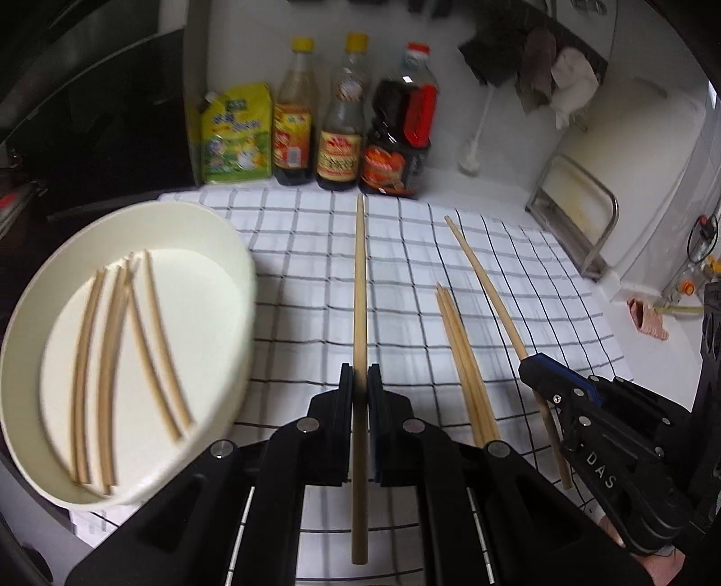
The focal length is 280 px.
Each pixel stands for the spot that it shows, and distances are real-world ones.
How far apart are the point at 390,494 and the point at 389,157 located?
39.5cm

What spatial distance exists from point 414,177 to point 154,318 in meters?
0.39

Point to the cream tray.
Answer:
(239, 271)

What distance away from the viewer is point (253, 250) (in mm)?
304

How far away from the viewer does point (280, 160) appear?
0.38 m

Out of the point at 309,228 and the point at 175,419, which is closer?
the point at 175,419

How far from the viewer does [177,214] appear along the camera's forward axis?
0.747 ft

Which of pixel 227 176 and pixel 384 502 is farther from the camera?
pixel 227 176

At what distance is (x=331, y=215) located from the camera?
1.163 feet

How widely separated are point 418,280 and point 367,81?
0.940ft

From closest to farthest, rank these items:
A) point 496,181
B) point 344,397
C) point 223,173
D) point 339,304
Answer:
point 344,397 < point 339,304 < point 223,173 < point 496,181

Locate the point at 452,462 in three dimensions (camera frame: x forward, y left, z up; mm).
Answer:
(62, -25, -43)

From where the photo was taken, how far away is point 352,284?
29.1cm

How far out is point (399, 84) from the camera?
0.29 m

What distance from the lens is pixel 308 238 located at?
0.33 metres

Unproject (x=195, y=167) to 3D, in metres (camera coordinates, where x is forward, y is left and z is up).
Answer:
(0.363, 0.275, 0.228)

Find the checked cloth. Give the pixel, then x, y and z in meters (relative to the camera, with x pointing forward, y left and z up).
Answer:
(451, 253), at (0.353, -0.123, 0.067)

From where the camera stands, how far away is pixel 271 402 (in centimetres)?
19.8

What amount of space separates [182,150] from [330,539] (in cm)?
52.0
